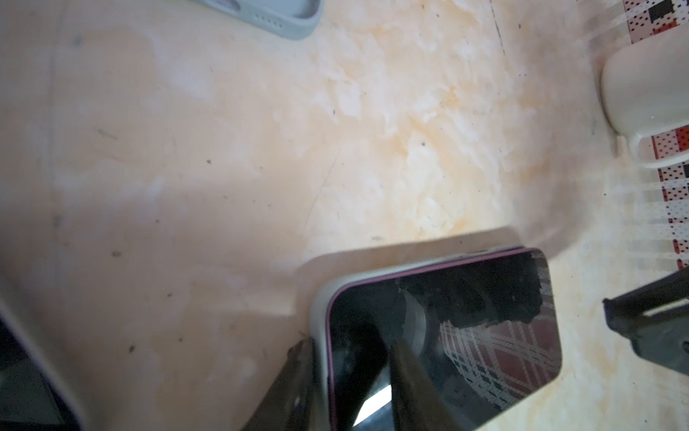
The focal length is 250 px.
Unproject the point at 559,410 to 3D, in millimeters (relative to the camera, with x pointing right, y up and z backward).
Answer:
(152, -129, -178)

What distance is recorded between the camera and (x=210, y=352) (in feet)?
0.282

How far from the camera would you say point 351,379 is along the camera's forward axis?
95mm

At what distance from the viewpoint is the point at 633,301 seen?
0.134 m

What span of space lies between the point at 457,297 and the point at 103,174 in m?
0.139

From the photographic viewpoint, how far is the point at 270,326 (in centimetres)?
9.5

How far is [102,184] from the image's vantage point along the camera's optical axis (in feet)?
0.252

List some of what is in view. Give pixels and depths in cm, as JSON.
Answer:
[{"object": "dark screen", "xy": [493, 339], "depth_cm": 12.6}, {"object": "pale grey phone case", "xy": [318, 312], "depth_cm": 9.6}]

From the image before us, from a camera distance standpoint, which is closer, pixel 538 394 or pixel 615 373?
pixel 538 394

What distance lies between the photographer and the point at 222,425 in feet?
0.282

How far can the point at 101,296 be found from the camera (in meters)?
0.075

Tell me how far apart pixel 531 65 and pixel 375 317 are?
0.231m

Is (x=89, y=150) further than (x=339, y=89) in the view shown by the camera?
No

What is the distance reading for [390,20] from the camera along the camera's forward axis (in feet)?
0.442

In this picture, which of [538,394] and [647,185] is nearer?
[538,394]

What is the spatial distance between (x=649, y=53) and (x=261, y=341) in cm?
40.2

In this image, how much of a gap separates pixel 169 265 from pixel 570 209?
0.280m

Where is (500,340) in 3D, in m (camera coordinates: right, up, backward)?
(0.079, -0.059, -0.128)
